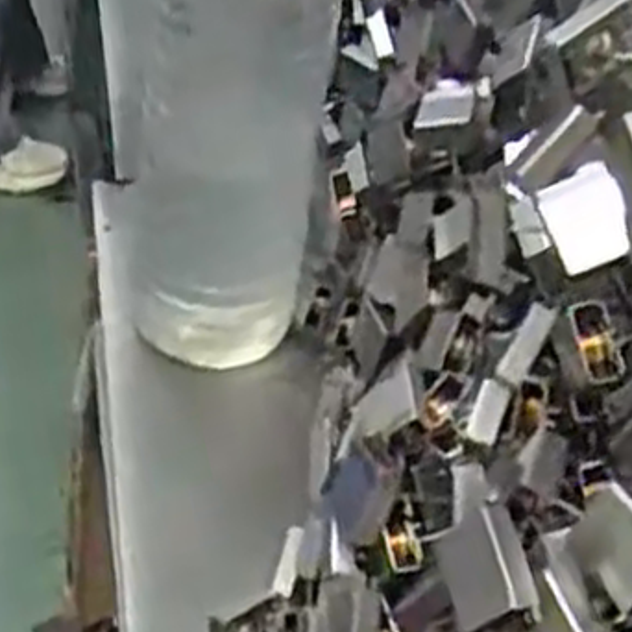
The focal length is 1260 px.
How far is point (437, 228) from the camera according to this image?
566 millimetres

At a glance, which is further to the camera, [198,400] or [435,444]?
[198,400]

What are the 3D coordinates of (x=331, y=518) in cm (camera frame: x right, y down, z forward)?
(0.6, 8.2, 51.9)

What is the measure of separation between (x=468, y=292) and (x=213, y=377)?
229mm

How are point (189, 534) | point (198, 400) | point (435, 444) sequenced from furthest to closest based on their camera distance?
point (198, 400)
point (189, 534)
point (435, 444)

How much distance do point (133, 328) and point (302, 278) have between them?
0.350 ft

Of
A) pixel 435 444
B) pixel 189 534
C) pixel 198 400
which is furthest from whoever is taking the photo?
pixel 198 400

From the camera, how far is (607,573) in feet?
1.318

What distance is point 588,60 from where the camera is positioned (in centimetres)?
44.6

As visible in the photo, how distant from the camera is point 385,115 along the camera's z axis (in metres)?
0.630

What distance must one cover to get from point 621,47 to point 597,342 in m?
0.107

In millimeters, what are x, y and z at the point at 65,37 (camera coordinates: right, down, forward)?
(-533, -593, 2633)

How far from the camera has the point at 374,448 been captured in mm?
488

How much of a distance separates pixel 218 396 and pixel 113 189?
0.191m

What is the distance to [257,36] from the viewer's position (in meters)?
0.701

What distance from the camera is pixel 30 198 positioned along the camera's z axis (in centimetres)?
199.2

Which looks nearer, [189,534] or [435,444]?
[435,444]

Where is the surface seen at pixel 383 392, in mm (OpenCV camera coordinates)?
(27, 31, 520)

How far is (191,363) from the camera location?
73.7 cm

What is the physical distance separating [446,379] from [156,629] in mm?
190

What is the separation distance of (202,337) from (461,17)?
0.240m

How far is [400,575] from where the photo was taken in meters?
0.477
